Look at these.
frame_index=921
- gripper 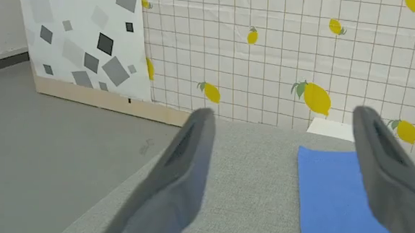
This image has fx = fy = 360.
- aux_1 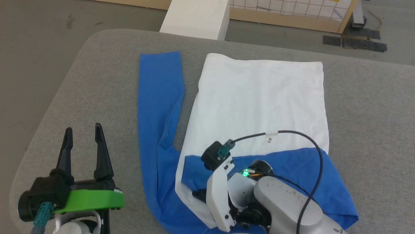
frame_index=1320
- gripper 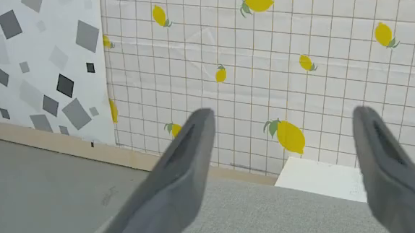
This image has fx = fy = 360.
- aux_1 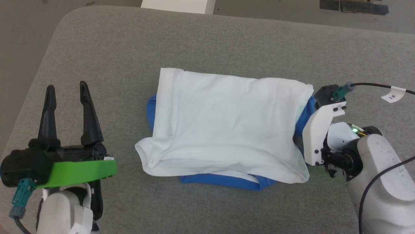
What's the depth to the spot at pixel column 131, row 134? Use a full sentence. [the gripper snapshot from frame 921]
Looking through the camera, the spot at pixel column 131, row 134 is about 4.3 feet away.

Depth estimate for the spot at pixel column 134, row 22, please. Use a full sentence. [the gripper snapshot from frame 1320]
The distance from the camera to the spot at pixel column 134, row 22 is 3.5 feet.

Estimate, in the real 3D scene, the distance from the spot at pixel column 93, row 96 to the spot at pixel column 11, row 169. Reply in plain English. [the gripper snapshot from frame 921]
Straight-line distance, the spot at pixel column 93, row 96 to the spot at pixel column 11, row 169: 1.3 feet.

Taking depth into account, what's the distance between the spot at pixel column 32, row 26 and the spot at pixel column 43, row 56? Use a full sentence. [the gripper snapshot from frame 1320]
Measured point to point, the spot at pixel column 32, row 26 and the spot at pixel column 43, row 56 are 0.3 feet apart.

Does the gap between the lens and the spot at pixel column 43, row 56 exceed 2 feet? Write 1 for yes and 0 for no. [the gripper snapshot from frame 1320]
1

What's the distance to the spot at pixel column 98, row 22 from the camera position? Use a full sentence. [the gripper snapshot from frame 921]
Along the camera's viewing axis, the spot at pixel column 98, row 22 is 4.2 feet out.

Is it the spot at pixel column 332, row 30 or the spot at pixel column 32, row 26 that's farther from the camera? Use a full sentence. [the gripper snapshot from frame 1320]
Looking at the spot at pixel column 332, row 30 and the spot at pixel column 32, row 26, the one further back is the spot at pixel column 32, row 26.

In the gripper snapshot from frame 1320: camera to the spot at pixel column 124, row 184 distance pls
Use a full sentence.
The spot at pixel column 124, row 184 appears at a camera distance of 4.0 feet.

